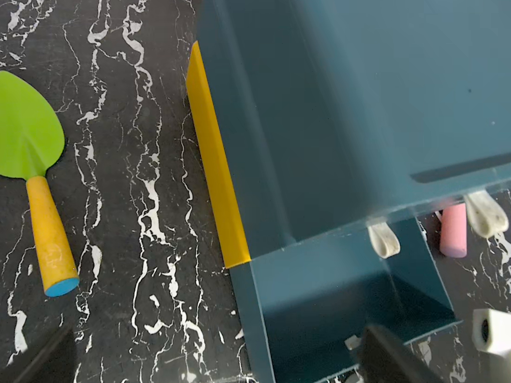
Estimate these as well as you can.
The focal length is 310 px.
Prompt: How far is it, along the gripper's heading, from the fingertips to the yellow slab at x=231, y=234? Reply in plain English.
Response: The approach depth from the fingertips to the yellow slab at x=231, y=234 is about 15.0cm.

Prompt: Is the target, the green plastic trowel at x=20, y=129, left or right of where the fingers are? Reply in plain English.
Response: For alignment with the green plastic trowel at x=20, y=129, the direction of travel is left.

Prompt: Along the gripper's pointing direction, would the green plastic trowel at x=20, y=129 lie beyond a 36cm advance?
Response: nope

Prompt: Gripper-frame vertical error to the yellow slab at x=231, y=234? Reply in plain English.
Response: The TCP, moving up or down in the end effector's frame to center on the yellow slab at x=231, y=234, needs to go 7.9cm down.

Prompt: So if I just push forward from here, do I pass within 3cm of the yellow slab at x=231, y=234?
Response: nope

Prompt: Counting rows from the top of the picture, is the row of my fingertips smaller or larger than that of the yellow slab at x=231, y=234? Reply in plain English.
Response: The row number is larger for the fingertips.

